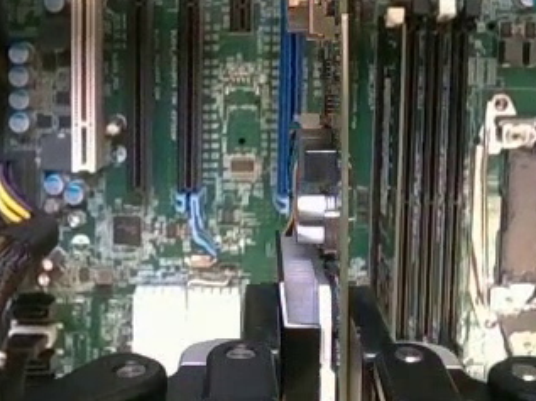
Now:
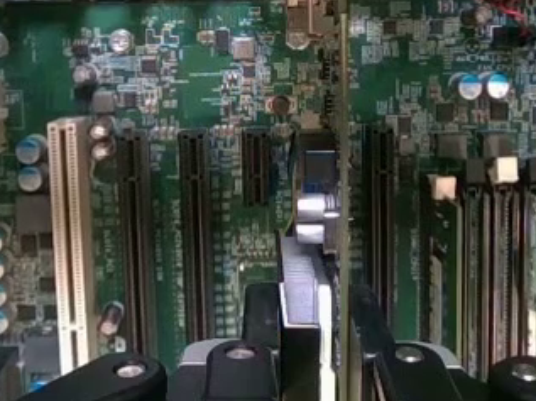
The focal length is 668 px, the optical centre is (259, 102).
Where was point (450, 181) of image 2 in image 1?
[399, 11]
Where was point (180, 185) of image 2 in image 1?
[178, 16]
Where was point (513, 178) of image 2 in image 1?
[451, 11]
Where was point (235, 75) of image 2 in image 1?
out of view
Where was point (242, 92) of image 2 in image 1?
out of view
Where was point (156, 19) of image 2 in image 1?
out of view
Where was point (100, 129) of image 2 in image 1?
out of view
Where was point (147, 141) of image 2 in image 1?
out of view
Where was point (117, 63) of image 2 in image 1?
out of view
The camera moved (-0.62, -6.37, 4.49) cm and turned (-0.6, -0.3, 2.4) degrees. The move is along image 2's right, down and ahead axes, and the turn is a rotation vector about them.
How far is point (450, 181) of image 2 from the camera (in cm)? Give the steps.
Same point in image 1: (399, 11)
Lens distortion: small
With the camera's turn undone = (399, 11) rotated by (0.6, 0.3, -2.4) degrees = (399, -2)
Disparity in y = -2 - 181 = -183 px
Pixels from centre = -2 - 102 = -104 px
Depth = (focal length · move down - pixels from centre · move ahead) / disparity = (668 · (-6.37) - (-104) · 4.49) / (-183) = (-4255.16 - (-466.96)) / (-183) = -3788.2 / (-183) = 20.7 cm
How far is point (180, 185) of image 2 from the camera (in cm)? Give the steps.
Same point in image 1: (178, 16)
Lens distortion: small
With the camera's turn undone = (178, 16) rotated by (0.6, 0.3, -2.4) degrees = (178, 12)
Disparity in y = 12 - 185 = -173 px
Pixels from centre = 12 - 102 = -90 px
Depth = (focal length · move down - pixels from centre · move ahead) / disparity = (668 · (-6.37) - (-90) · 4.49) / (-173) = (-4255.16 - (-404.1)) / (-173) = -3851.06 / (-173) = 22.3 cm
